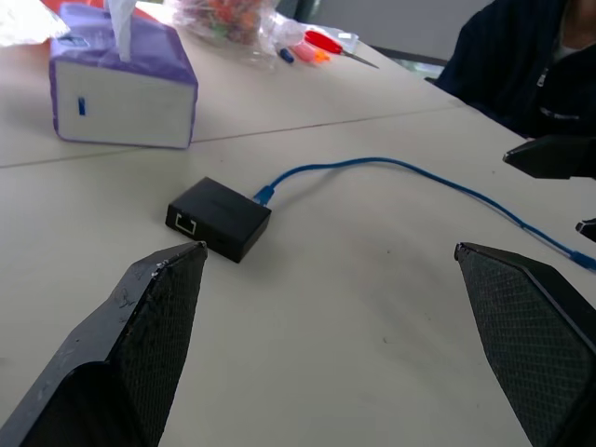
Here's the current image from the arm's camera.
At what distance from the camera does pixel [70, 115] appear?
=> 237 millimeters, roughly.
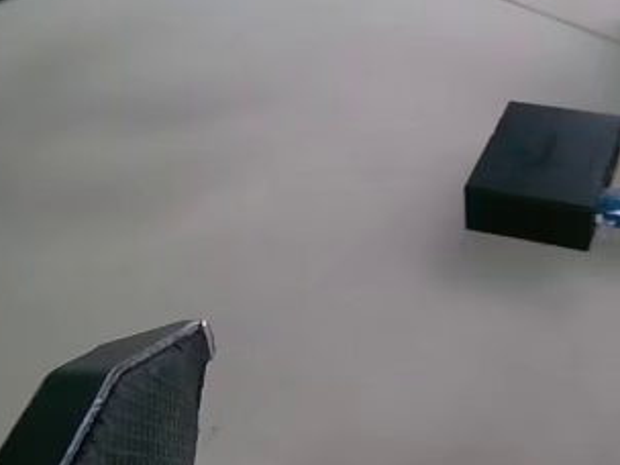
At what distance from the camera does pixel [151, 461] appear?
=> 81 millimeters, roughly.
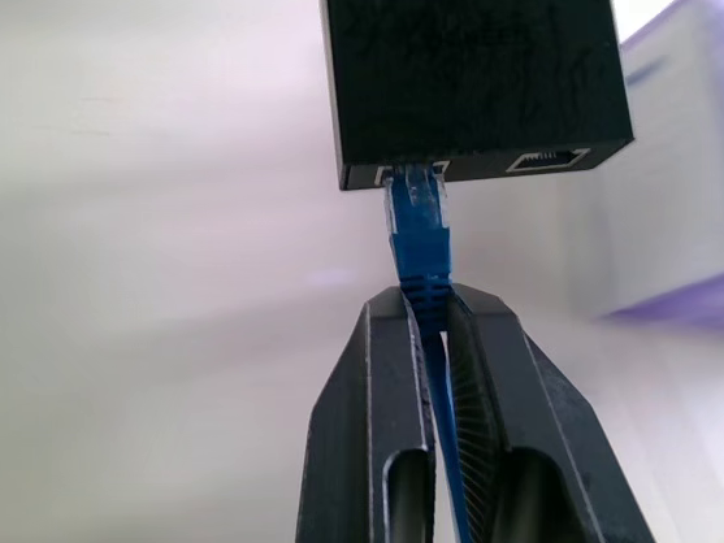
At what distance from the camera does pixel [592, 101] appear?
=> 84 millimeters, roughly.
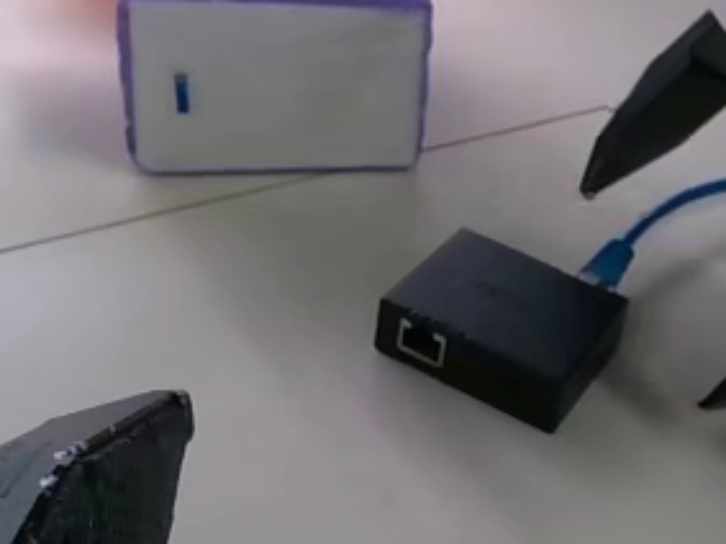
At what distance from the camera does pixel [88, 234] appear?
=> 292 millimeters, roughly.
